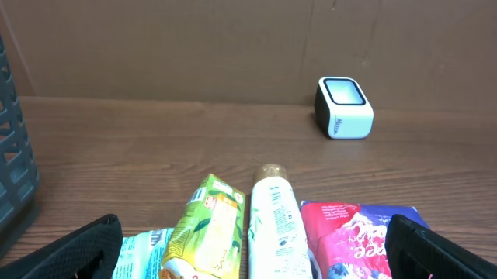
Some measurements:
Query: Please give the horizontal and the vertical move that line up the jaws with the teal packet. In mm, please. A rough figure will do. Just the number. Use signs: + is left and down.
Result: (102, 128)
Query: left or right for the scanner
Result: right
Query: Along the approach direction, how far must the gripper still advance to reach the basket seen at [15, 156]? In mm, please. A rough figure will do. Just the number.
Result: 143
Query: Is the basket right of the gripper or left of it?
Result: left
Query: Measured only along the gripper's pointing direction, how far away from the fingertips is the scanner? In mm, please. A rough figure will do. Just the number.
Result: 388
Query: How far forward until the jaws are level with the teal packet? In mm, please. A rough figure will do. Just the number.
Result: 95
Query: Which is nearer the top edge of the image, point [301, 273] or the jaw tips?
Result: the jaw tips
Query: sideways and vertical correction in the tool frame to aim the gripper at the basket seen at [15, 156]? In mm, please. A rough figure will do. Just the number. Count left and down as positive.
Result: (230, 51)
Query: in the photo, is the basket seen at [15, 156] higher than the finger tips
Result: yes
